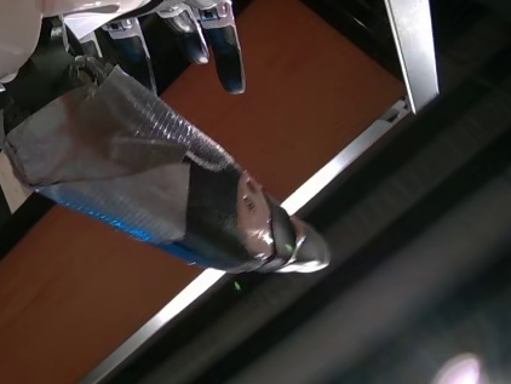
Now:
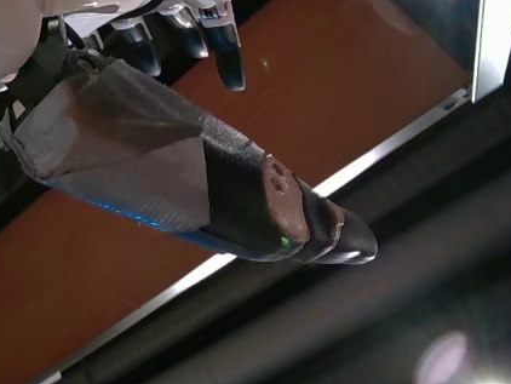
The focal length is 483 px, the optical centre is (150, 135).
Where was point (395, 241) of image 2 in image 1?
[385, 264]
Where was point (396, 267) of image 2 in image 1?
[390, 290]
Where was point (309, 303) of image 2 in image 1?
[308, 337]
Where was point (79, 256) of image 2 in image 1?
[54, 304]
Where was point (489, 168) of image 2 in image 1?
[466, 182]
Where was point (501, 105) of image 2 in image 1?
[469, 121]
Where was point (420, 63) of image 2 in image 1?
[362, 80]
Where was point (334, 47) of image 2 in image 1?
[282, 73]
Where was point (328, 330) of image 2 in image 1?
[331, 363]
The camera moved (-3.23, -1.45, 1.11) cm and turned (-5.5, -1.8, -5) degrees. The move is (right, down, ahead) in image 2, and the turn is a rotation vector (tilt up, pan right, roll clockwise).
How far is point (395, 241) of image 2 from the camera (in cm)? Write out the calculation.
Same point in image 1: (385, 264)
Lens distortion: small
Corrected for the turn = (385, 264) rotated by (5.5, 1.8, 5) degrees = (388, 237)
Disparity in x = 388 - 395 = -7 px, too small to triangulate
Estimated depth ~ 255.8 cm
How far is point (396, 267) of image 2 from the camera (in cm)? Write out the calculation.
Same point in image 1: (390, 290)
Lens distortion: small
Corrected for the turn = (390, 290) rotated by (5.5, 1.8, 5) degrees = (390, 263)
Disparity in x = 390 - 396 = -6 px, too small to triangulate
Estimated depth ~ 252.1 cm
